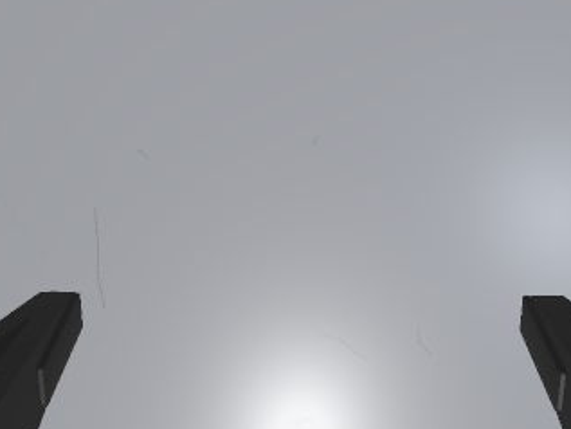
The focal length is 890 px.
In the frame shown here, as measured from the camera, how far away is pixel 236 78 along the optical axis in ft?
0.759

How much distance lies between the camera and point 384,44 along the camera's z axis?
0.225 m

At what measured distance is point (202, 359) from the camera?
0.876 feet

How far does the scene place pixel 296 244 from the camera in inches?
9.83

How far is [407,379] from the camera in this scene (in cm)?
26.5
